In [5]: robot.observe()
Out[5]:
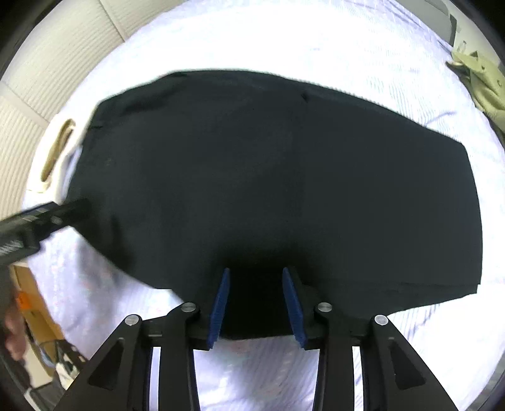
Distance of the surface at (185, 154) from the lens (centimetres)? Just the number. 16.7
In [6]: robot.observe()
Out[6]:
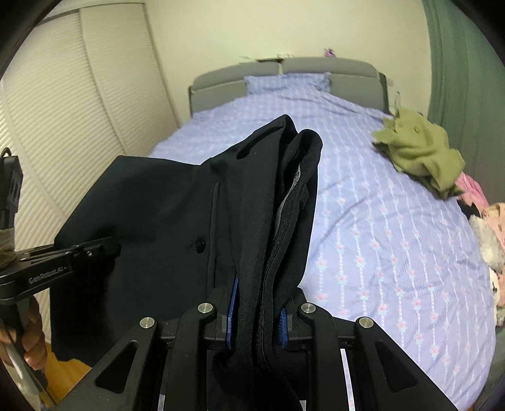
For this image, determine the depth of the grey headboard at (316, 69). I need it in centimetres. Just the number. 121.3
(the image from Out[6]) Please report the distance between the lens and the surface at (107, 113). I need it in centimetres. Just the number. 113.1
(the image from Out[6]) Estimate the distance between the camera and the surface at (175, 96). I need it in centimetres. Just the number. 185.9
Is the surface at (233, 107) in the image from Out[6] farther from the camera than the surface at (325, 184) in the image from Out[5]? Yes
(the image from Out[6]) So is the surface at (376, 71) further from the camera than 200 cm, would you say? No
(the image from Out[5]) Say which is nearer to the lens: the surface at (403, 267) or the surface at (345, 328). surface at (345, 328)
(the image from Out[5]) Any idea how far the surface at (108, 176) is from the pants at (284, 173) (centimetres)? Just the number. 19.6
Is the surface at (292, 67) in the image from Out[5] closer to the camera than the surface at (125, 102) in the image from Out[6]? Yes
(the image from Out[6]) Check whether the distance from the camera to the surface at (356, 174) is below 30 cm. No
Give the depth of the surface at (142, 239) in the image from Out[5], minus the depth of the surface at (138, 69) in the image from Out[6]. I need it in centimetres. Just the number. -112.1
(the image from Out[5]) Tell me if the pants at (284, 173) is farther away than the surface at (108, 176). No
